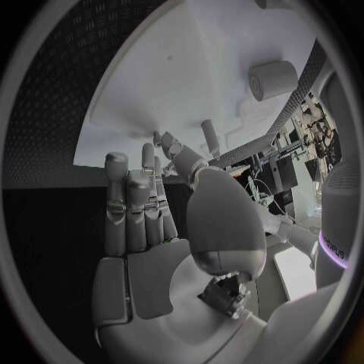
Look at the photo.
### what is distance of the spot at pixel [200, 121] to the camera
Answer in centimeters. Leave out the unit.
13.2

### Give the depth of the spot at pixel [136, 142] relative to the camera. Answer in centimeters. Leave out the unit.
14.6

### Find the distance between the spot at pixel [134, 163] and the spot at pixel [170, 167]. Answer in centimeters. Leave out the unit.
9.9

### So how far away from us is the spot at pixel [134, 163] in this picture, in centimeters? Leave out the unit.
20.5

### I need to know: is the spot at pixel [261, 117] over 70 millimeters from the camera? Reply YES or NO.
YES

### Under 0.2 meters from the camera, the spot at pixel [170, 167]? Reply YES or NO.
NO

